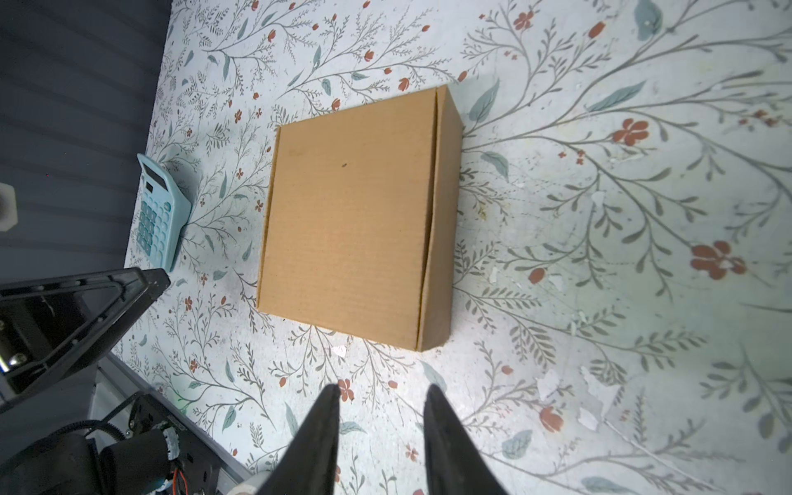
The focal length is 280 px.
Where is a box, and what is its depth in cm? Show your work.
Location: (356, 272)
Edge pixels: (352, 334), (366, 104)
Size in pixels = √((366 - 352)² + (334 - 104)²) = 230 px
Actual size ≈ 14.8 cm
Distance from the camera = focal length × actual size / size in pixels = 280 × 14.8 / 230 = 18.0 cm
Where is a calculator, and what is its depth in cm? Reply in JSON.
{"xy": [166, 208], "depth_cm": 40.3}
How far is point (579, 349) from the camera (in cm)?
16.4
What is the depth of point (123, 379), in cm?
45.8
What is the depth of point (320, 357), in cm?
26.2
